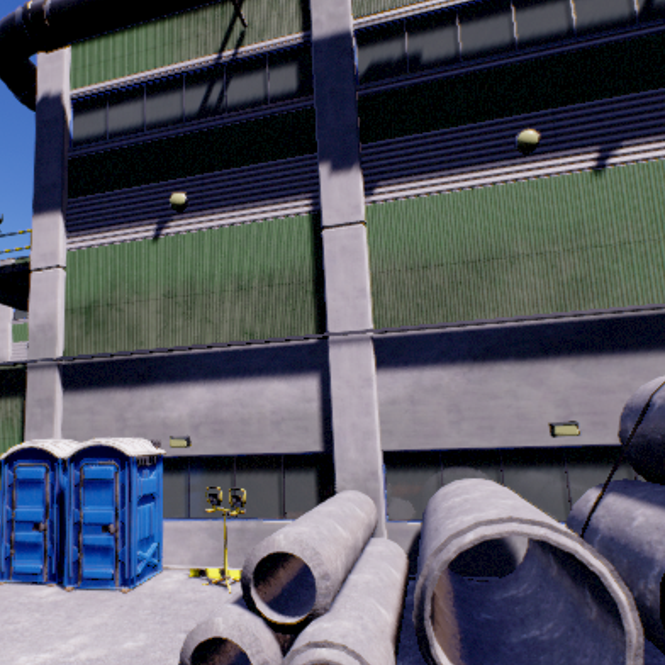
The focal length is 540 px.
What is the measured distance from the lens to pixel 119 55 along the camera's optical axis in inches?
581

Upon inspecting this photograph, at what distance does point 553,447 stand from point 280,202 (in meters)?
7.95

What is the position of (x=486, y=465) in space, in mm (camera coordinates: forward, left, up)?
(11437, -3032, -2721)

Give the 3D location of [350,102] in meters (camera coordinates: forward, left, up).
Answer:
(13.05, -0.32, 5.33)

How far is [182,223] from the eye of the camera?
13.5 meters

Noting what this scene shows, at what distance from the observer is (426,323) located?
12.0 metres

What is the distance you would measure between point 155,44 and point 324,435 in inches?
450

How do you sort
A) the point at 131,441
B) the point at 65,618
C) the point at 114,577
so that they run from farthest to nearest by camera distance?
the point at 131,441 → the point at 114,577 → the point at 65,618

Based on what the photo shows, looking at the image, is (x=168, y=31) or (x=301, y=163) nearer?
(x=301, y=163)

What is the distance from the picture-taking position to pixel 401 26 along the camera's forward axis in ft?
44.5

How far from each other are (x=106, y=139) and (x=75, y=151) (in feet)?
3.04

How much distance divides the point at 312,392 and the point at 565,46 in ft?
30.0

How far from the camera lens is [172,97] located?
1436cm

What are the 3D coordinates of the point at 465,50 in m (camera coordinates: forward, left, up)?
(13.16, -2.91, 6.39)

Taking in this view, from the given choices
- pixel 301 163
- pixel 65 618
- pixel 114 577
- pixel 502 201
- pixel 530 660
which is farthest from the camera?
pixel 301 163

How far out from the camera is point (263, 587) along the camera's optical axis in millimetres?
6288

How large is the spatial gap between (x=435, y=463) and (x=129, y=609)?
6574mm

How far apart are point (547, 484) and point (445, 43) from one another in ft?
32.8

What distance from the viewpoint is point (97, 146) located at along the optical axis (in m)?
14.4

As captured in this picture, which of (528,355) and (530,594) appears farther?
(528,355)

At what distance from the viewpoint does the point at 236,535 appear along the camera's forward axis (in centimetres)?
1184

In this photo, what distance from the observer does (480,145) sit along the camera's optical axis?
41.2 ft
